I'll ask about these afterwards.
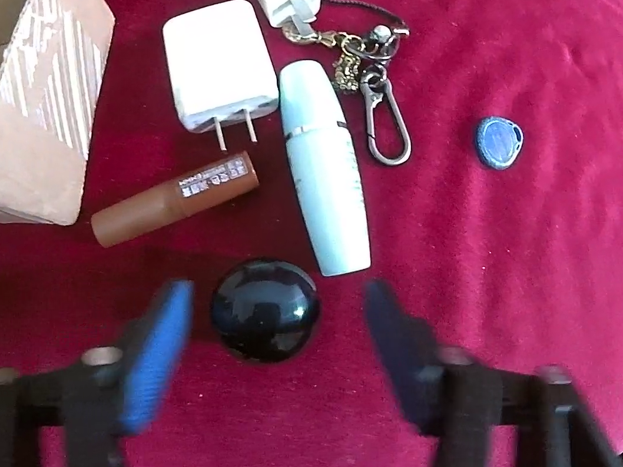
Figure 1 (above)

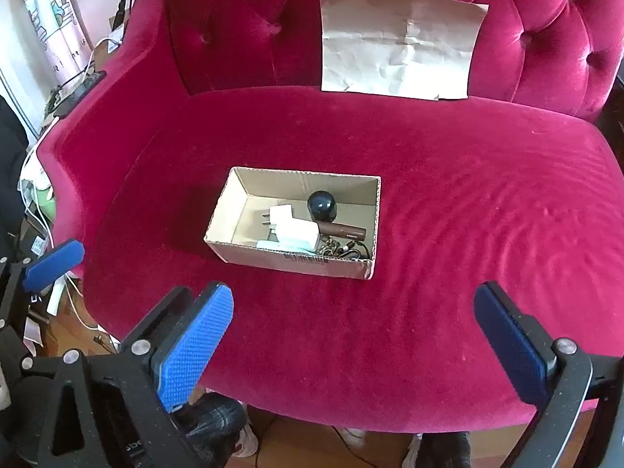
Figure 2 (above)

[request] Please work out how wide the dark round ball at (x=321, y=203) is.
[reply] It measures about 39 mm.
